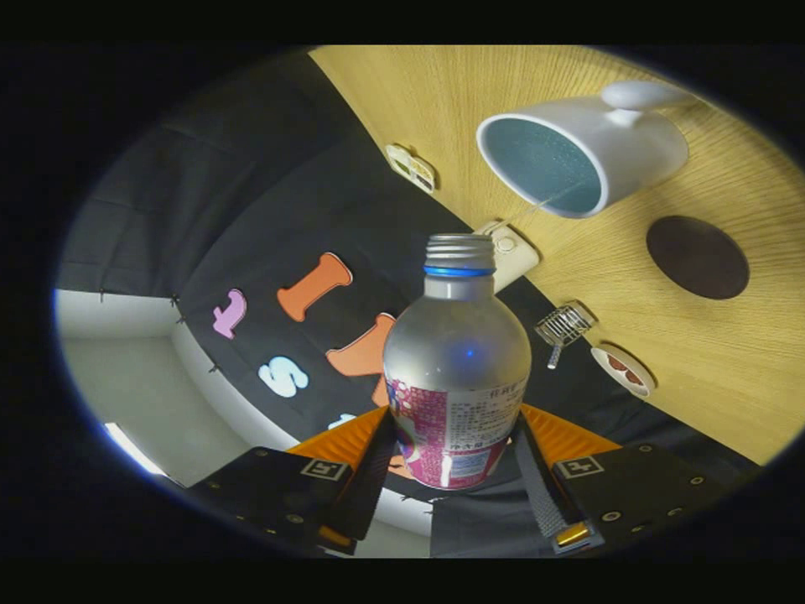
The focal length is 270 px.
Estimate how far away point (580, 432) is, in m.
0.101
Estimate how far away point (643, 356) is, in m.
0.360
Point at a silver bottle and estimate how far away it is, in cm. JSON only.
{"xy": [458, 346], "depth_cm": 9.5}
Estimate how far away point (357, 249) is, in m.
0.775
